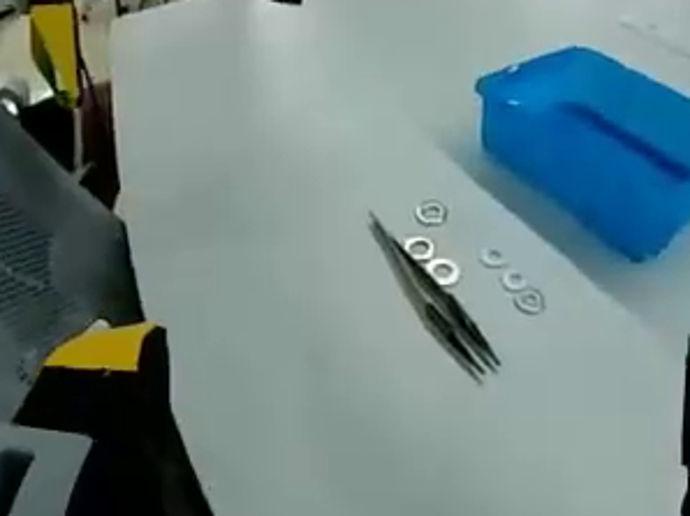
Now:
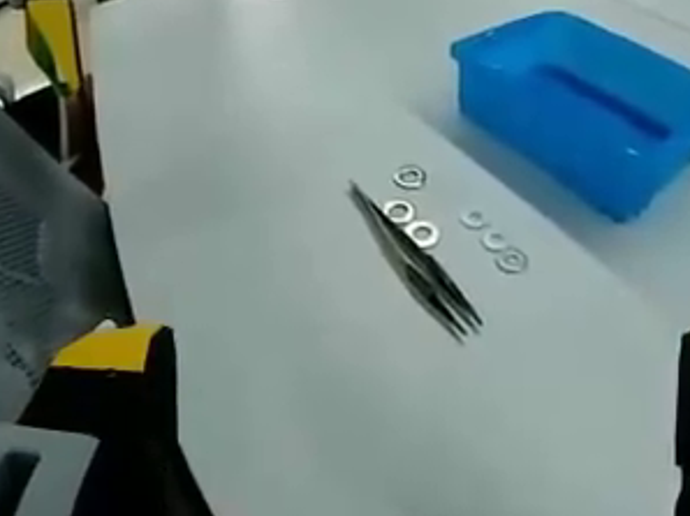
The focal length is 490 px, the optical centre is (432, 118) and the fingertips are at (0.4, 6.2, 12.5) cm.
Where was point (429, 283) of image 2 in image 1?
[448, 323]
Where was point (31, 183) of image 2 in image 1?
[44, 198]
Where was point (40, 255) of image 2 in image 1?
[52, 266]
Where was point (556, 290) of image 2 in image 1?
[574, 331]
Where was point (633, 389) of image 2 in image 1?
[645, 430]
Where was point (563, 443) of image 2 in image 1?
[575, 482]
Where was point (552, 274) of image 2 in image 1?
[569, 315]
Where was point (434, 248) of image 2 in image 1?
[454, 287]
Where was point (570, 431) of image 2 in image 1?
[582, 471]
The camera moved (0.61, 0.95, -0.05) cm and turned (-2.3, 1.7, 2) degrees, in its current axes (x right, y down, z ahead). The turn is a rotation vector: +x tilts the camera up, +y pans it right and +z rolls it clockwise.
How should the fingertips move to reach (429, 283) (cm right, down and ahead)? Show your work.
Match in image 1: (448, 323)
Lens distortion: too large to triangulate
Depth ≈ 23.9 cm
Right of the camera ≈ -0.2 cm
Down from the camera ≈ 8.4 cm
Offset = (right, down, depth) − fingertips = (-0.2, 8.4, 23.9) − (0.4, 6.2, 12.5) = (-0.6, 2.2, 11.4) cm
Would the fingertips close on that exact spot? no
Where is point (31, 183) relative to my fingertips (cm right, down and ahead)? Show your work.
Match in image 1: (44, 198)
Lens distortion: too large to triangulate
Depth ≈ 22.3 cm
Right of the camera ≈ -24.5 cm
Down from the camera ≈ 4.0 cm
Offset = (right, down, depth) − fingertips = (-24.5, 4.0, 22.3) − (0.4, 6.2, 12.5) = (-24.9, -2.2, 9.8) cm
Would the fingertips close on that exact spot? no
